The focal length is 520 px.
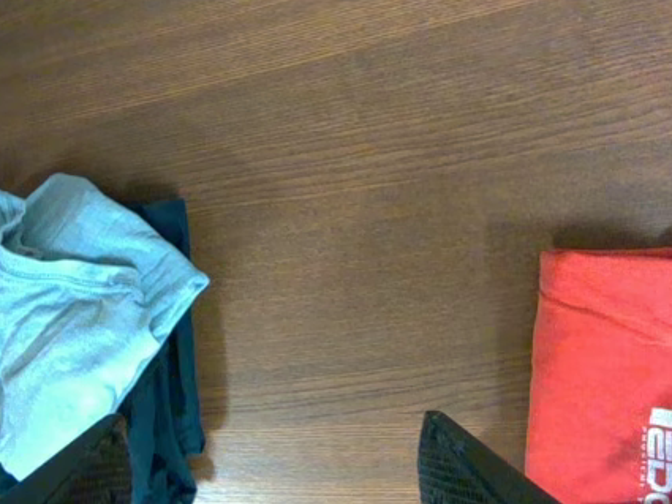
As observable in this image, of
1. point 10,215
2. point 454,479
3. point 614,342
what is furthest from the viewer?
point 10,215

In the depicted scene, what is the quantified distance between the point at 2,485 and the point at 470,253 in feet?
1.504

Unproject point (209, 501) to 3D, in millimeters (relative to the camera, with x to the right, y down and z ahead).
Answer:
(-107, 210, 419)

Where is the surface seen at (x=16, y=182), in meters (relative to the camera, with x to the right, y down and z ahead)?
(-0.302, -0.066, 0.454)

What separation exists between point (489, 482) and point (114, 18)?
0.481 meters

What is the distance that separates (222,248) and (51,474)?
353mm

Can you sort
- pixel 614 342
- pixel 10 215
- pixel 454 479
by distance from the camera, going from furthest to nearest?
pixel 10 215, pixel 614 342, pixel 454 479

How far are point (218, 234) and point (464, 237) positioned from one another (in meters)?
0.189

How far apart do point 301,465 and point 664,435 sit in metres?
0.243

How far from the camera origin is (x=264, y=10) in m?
0.402

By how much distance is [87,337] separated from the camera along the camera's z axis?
1.042 feet

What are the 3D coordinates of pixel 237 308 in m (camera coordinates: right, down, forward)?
(-0.080, 0.046, 0.411)

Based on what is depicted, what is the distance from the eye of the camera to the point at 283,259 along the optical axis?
0.403m

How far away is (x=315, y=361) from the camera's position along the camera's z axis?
1.308 ft

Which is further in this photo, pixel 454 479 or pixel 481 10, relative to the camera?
pixel 481 10

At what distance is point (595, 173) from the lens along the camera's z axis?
35.9 cm

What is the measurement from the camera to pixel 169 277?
345 mm

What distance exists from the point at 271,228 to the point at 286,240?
0.017 m

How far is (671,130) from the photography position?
1.149 ft

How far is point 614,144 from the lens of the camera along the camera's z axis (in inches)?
14.04

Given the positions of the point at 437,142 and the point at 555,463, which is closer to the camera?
the point at 555,463

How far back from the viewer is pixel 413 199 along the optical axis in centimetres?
38.3
